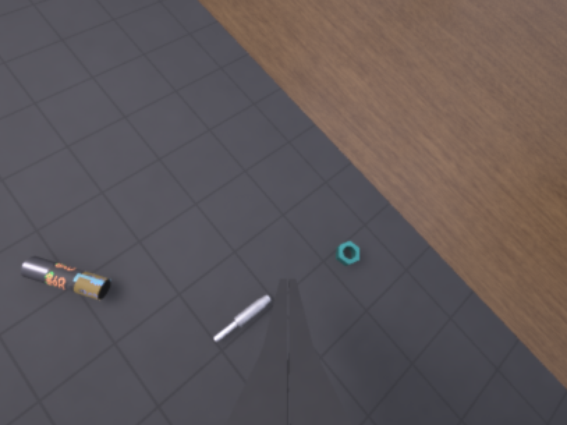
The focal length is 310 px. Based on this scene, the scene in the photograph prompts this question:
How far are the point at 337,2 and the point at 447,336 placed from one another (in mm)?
1588

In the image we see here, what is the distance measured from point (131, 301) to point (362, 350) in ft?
0.542

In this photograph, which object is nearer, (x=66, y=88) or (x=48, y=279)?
(x=48, y=279)

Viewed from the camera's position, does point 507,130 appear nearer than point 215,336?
No

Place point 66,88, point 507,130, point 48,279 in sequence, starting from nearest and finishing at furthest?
1. point 48,279
2. point 66,88
3. point 507,130

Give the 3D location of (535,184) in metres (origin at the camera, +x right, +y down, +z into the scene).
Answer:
(1.001, -0.107, 1.218)

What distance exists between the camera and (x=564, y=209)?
3.923 feet

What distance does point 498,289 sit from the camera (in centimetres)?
103.1

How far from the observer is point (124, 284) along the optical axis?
0.209 meters

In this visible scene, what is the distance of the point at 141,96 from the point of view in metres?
0.264

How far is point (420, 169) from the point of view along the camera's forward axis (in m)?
1.159

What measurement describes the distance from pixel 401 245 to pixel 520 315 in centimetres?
107.4

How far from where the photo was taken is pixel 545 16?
1630mm

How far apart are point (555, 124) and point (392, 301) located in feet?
5.381

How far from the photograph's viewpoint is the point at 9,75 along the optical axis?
25.2 cm

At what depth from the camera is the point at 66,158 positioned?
0.235 meters

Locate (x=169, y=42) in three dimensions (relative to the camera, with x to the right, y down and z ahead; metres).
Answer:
(-0.106, -0.157, 0.289)
